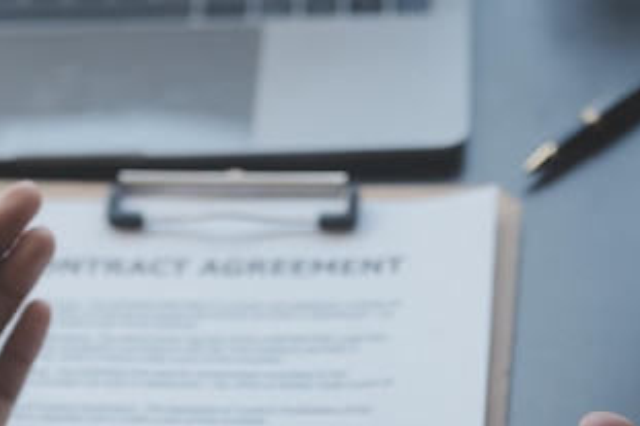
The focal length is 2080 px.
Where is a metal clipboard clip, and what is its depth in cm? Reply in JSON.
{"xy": [235, 198], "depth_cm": 86.5}
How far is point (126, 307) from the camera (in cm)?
83.0
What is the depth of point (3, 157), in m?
0.885
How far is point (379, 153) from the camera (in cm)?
86.2
